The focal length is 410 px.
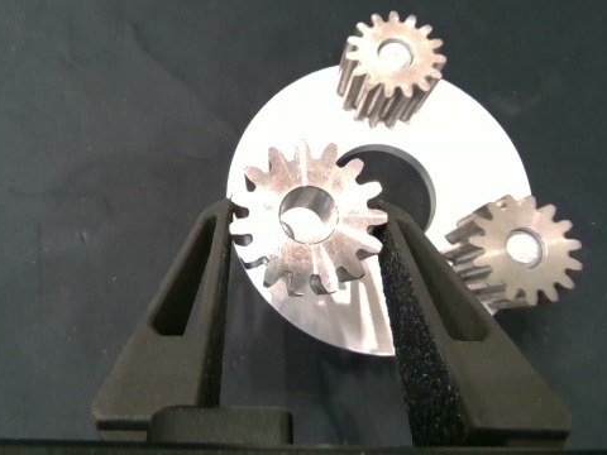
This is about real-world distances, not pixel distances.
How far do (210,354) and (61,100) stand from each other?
7.29 inches

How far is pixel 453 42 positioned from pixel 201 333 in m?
0.219

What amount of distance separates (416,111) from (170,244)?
0.130m

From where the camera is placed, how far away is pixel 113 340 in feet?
0.558

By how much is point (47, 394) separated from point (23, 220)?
0.079 meters

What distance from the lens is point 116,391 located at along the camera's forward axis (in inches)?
2.52

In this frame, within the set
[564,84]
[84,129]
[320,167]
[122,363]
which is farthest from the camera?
[564,84]

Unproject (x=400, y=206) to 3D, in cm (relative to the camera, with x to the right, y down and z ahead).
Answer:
(4.5, -1.0, 20.0)

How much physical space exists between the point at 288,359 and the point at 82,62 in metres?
0.182

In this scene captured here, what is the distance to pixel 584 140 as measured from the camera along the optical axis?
0.218 metres

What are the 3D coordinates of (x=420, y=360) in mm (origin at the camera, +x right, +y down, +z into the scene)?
(24, 27, 86)

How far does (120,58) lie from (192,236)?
15.8 cm

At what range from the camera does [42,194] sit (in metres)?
0.183

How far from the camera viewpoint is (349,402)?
0.572ft

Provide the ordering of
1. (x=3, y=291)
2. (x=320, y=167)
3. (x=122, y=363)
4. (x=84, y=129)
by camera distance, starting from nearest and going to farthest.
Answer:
(x=122, y=363) → (x=320, y=167) → (x=3, y=291) → (x=84, y=129)

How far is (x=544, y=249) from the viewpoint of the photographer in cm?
16.4

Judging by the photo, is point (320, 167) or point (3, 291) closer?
point (320, 167)

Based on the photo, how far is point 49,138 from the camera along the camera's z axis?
190 mm

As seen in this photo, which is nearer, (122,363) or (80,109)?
(122,363)

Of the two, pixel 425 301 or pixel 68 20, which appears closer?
pixel 425 301

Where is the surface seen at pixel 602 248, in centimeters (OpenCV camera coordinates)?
(14.0, 1.0, 20.4)

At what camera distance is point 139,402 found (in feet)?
0.206

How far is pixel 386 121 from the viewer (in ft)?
0.655
